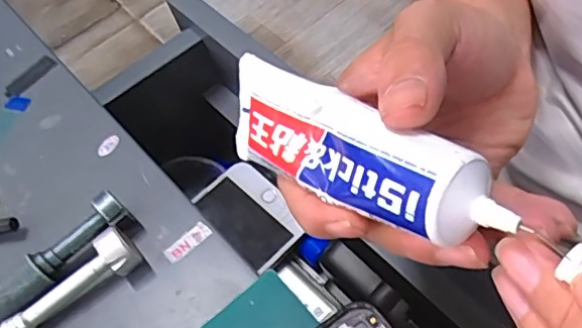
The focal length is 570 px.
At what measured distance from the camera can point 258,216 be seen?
0.41 meters

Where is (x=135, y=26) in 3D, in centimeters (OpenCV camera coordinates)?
(-39.2, -35.3, 153.9)

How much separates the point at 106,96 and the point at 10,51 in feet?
0.19

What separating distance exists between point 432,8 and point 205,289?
14.3 cm

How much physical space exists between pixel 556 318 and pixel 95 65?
1.49m

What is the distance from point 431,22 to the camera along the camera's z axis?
0.21 meters

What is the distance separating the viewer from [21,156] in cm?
29.7

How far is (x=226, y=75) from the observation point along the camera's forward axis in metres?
0.42

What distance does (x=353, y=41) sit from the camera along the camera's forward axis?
1.30 metres

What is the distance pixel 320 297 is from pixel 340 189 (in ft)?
0.65

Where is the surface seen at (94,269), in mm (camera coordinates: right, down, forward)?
(-76, 42, 239)

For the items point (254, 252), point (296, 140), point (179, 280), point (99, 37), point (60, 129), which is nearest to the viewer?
point (296, 140)

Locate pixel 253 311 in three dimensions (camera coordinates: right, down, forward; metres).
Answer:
(-0.013, 0.052, 0.208)

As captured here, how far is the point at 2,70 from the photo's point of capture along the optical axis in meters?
0.34

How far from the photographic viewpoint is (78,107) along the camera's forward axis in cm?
30.7

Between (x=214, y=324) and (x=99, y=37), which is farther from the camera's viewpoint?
(x=99, y=37)

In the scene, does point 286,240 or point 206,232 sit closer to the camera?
point 206,232

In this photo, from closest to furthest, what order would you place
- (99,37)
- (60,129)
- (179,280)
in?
(179,280) < (60,129) < (99,37)

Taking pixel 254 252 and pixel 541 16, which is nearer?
pixel 541 16

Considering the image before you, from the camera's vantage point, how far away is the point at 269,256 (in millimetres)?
391

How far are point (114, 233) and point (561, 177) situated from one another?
261mm

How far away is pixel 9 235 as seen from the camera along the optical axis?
0.27m

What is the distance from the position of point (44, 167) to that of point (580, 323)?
0.798 ft
